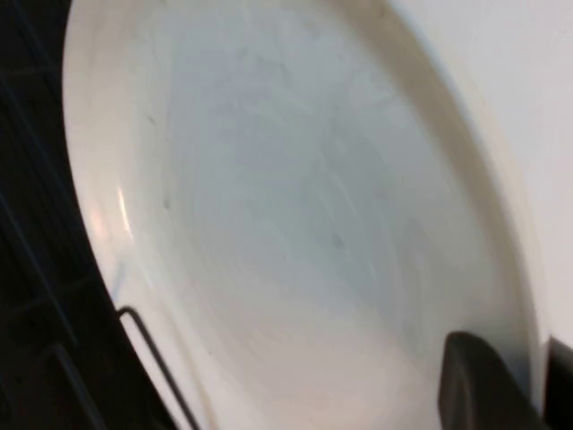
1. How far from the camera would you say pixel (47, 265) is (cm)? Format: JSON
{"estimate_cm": 31.8}
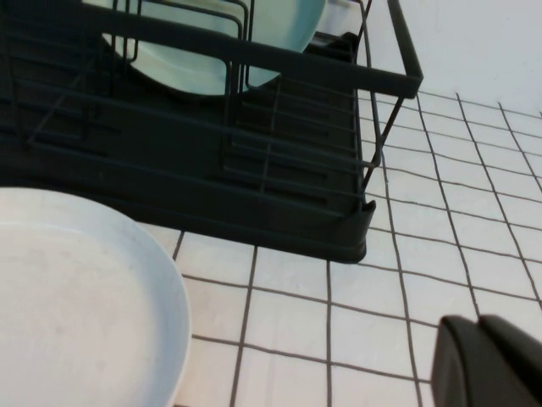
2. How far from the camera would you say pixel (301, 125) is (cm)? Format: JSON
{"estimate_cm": 43.5}
